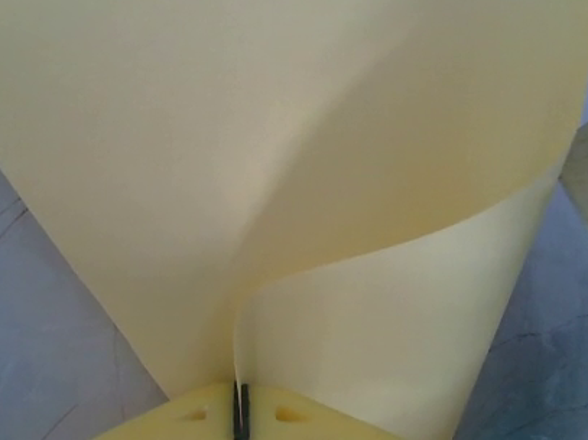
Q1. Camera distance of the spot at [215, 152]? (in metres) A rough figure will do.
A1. 0.08 metres.

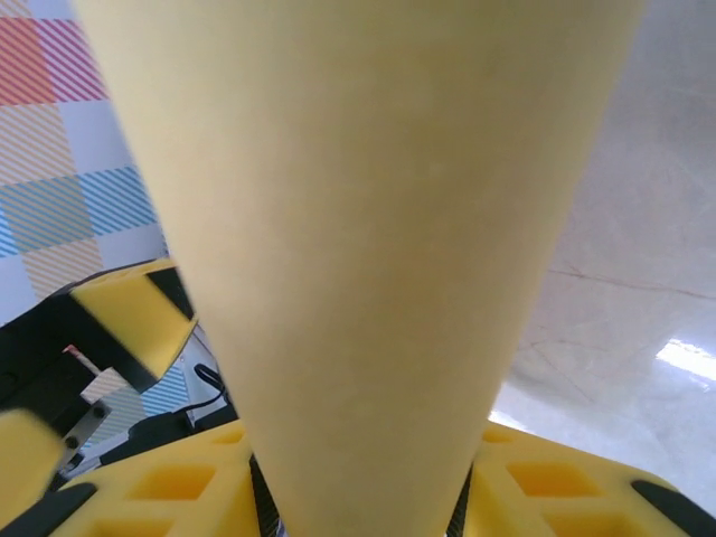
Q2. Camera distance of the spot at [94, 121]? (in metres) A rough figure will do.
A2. 0.54 metres.

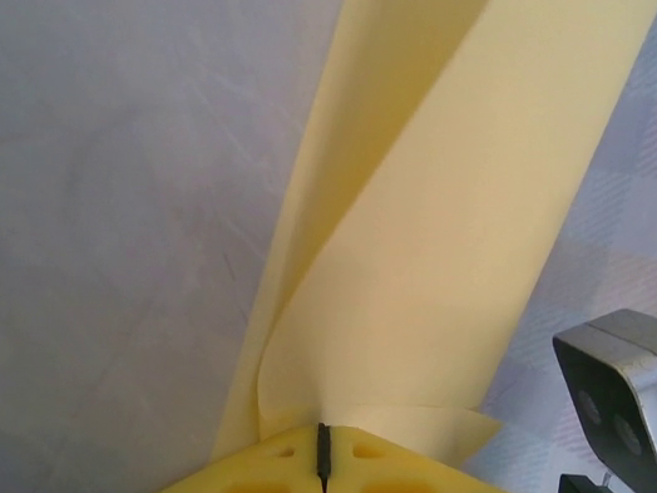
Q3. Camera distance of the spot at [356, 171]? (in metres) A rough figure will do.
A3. 0.08 metres.

